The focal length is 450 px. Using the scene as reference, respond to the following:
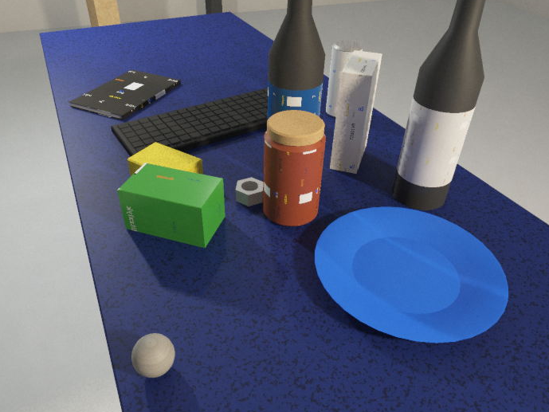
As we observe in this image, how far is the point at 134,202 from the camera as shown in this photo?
555 mm

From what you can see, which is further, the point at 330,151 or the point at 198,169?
the point at 330,151

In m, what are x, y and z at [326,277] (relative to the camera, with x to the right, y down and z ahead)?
(0.059, 0.081, 0.511)

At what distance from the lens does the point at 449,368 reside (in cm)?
44.3

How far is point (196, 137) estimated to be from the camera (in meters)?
0.760

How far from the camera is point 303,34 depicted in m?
0.563

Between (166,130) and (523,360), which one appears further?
(166,130)

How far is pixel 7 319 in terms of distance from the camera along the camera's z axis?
122.6 cm

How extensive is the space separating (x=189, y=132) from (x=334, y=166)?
257mm

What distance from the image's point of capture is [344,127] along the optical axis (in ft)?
2.196

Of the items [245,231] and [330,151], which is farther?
[330,151]

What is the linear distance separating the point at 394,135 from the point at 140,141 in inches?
17.50

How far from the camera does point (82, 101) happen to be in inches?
34.43

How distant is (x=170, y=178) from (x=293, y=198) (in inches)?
6.30

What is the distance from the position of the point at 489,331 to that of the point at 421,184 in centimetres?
21.3

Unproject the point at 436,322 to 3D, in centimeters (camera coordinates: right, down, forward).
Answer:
(16.8, 12.1, 47.4)

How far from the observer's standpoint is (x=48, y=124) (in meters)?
2.128
